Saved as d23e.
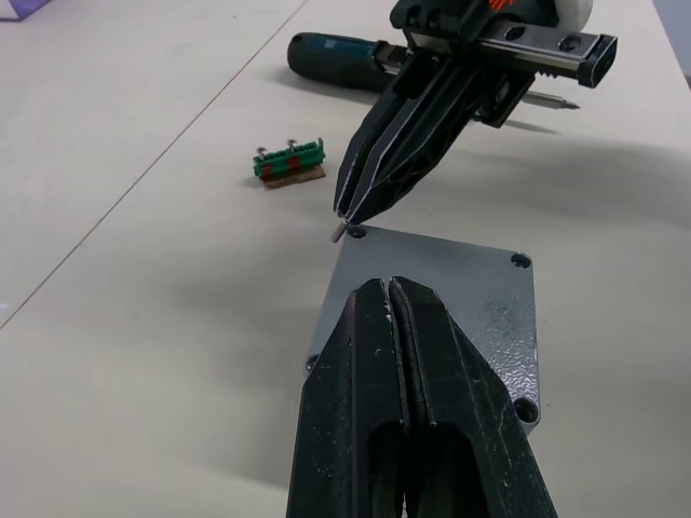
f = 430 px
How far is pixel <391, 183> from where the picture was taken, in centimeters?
Depth: 16.3 cm.

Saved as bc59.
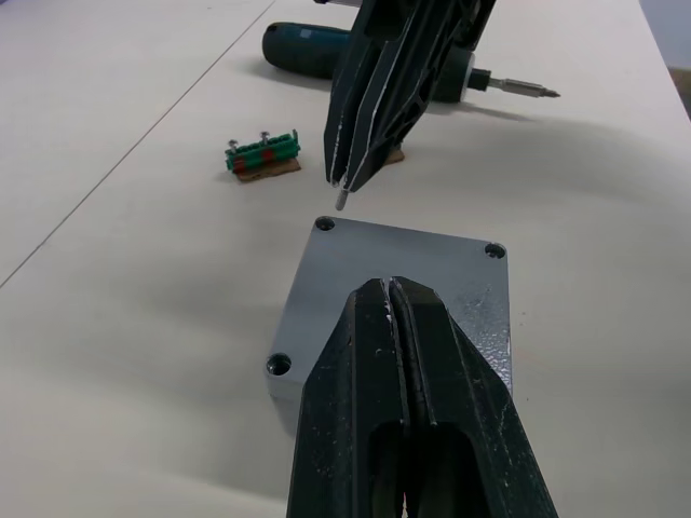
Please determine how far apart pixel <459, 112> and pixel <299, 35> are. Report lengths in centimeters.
About 14.2 cm apart.

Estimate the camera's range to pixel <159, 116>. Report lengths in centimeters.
About 32.1 cm from the camera.

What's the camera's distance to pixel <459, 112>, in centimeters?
Its depth is about 33.1 cm.

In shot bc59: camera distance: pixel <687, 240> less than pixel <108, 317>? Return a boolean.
False

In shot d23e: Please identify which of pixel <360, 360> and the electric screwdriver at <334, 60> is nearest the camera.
Pixel <360, 360> is closest.

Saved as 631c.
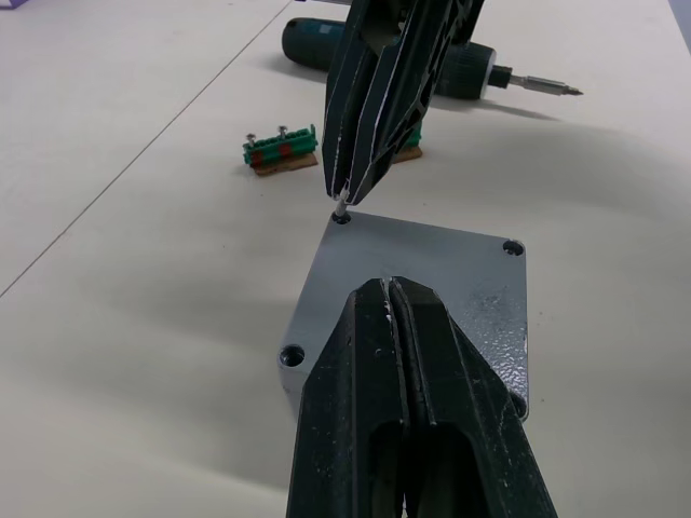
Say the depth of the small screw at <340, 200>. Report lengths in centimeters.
15.1 cm or so.

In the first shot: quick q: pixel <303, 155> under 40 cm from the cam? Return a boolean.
True

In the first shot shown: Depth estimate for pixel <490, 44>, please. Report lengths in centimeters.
The depth is 15.3 cm.

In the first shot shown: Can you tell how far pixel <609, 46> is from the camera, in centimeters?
13.8 cm.

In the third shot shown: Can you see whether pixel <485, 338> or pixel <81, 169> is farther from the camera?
Pixel <81, 169> lies farther out.

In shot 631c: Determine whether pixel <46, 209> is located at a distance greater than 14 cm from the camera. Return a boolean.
True

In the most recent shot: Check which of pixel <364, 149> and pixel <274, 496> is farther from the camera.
The more distant is pixel <274, 496>.

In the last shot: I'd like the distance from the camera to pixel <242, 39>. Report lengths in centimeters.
40.0 cm from the camera.

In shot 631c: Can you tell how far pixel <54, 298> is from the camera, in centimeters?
Somewhere near 21.4 cm.

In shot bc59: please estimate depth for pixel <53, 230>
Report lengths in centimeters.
It's 24.5 cm away.

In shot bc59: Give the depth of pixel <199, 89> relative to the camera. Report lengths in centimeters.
The depth is 34.4 cm.

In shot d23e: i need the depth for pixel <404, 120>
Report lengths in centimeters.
Roughly 15.9 cm from the viewpoint.

